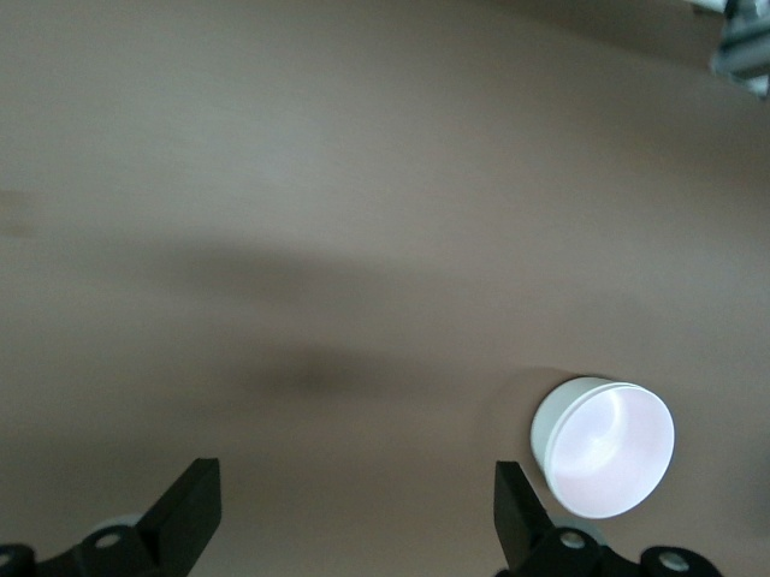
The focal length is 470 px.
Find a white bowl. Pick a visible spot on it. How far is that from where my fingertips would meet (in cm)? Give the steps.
Where the fingertips would meet: pixel (359, 469), depth ≈ 16.4 cm
White bowl: pixel (603, 433), depth ≈ 42.3 cm
Forward = object depth - fingertip depth = 42.3 - 16.4 = 25.9 cm
Right of the fingertips ≈ 20.6 cm
Down from the fingertips ≈ 6.5 cm
Total distance = sqrt(forward^2 + right^2 + down^2) = sqrt(25.9^2 + 20.6^2 + 6.5^2) = 33.7 cm
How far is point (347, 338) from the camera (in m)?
0.37
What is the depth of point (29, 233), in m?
0.30
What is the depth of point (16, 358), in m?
0.32
